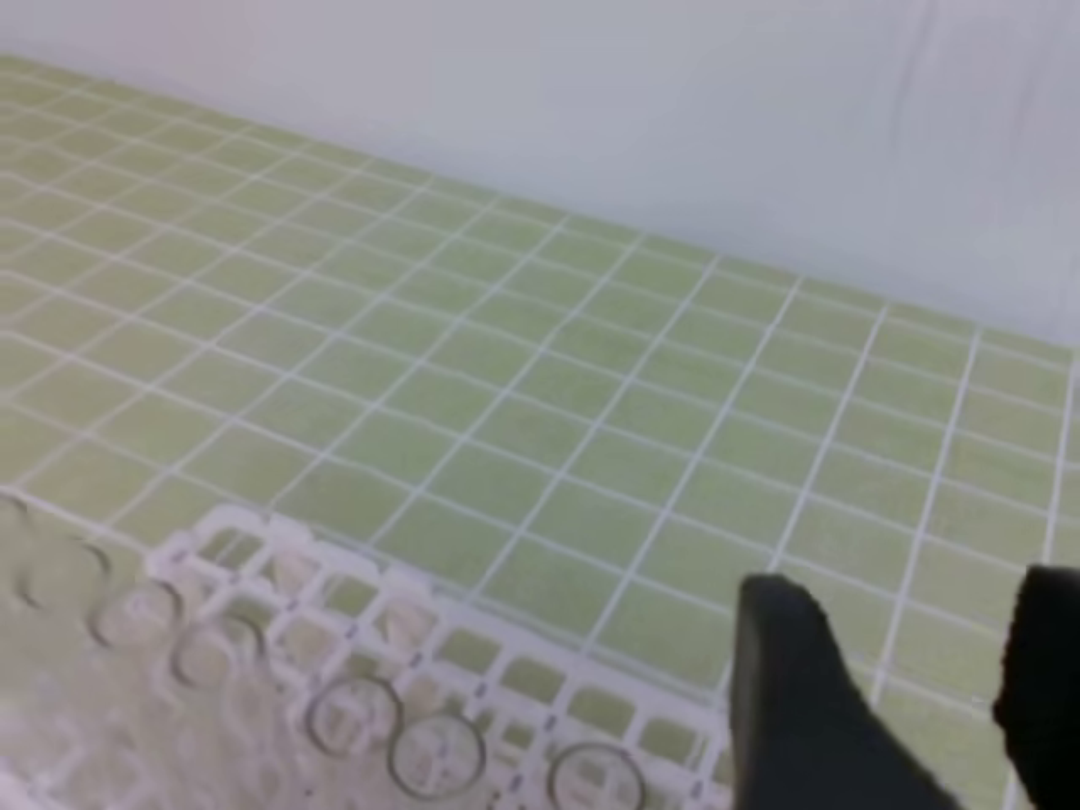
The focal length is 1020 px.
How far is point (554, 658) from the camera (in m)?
0.363
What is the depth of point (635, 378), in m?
0.502
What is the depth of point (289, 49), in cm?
68.5
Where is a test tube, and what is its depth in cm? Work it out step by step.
Location: (594, 775)
Endpoints: (549, 776), (642, 776)
Size in the image = 642 - 549 = 93 px
Actual size ≈ 3.0 cm
Depth = focal length * actual size / size in the image = 1020 * 3.0 / 93 = 32.9 cm
